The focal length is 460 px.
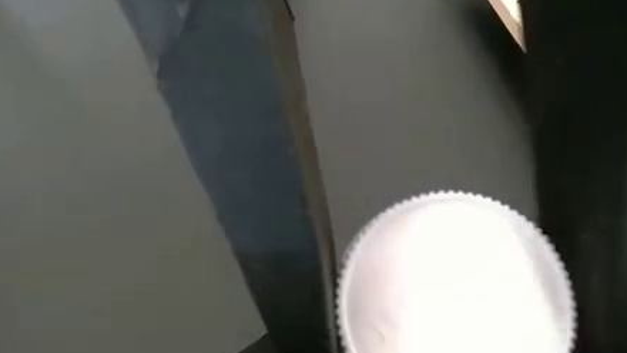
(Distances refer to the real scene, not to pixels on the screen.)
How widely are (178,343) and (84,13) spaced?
325 mm

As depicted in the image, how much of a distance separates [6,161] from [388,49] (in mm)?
280

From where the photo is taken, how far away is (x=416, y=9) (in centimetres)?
39.4

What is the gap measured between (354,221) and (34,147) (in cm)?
22.6

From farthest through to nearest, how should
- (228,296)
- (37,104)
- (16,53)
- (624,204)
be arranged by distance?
(16,53) > (37,104) > (228,296) > (624,204)

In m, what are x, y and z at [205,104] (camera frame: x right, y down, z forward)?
(-0.010, -0.007, 0.046)

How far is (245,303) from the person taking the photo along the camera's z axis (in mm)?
246

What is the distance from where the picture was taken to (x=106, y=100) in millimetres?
357

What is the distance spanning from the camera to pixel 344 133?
1.030 ft

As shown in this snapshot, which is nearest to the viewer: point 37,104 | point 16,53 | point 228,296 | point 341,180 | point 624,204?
point 624,204

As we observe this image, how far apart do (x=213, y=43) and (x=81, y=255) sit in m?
0.268

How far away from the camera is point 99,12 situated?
1.412 feet

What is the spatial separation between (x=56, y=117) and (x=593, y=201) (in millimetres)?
373

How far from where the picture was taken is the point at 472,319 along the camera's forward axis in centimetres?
5.2

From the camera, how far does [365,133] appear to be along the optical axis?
0.312 m

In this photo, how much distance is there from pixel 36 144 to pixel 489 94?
1.040ft

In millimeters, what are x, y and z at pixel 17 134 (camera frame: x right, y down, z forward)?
(-204, -28, 344)

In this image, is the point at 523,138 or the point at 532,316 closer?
the point at 532,316

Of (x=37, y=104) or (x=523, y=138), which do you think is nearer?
(x=523, y=138)

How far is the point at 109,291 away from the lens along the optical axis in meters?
0.260

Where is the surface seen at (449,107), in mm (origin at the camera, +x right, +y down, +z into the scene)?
(97, -49, 319)

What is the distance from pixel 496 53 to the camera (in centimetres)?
35.0

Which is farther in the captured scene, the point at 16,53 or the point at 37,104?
the point at 16,53
